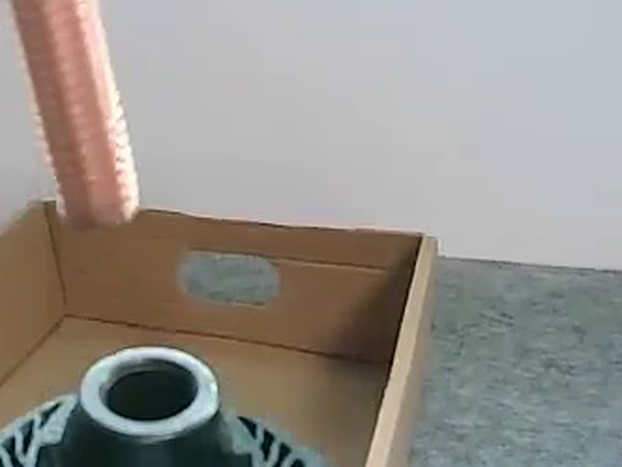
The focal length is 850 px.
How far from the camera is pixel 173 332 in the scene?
0.39 metres

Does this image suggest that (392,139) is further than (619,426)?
Yes

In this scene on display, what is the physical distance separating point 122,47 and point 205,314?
0.15 meters

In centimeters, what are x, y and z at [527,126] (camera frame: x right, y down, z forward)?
(10.2, -5.1, 42.0)

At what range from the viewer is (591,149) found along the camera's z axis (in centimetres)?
42.0

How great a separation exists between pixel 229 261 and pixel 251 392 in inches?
4.69

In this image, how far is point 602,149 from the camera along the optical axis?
0.42m

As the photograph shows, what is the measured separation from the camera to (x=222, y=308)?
0.38 metres

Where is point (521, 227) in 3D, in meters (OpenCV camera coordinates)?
(0.106, -0.003, 0.444)

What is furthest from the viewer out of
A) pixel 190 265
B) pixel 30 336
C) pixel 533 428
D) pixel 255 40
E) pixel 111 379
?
pixel 190 265

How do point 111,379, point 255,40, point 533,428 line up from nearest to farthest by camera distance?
1. point 111,379
2. point 533,428
3. point 255,40

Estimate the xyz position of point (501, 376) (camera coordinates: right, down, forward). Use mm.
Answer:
(81, 61, 373)

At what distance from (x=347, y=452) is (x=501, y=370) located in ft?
0.28

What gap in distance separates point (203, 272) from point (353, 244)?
4.96 inches

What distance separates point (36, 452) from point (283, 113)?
34.0cm

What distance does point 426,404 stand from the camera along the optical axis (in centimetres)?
35.6

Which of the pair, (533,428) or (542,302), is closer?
(533,428)

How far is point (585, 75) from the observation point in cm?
40.5

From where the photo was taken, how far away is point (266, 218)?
0.46 m

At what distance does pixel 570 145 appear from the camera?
421 millimetres

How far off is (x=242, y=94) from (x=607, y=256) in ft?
0.66

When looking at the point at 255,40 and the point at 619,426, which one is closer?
the point at 619,426

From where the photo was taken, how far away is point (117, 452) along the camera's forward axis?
107mm
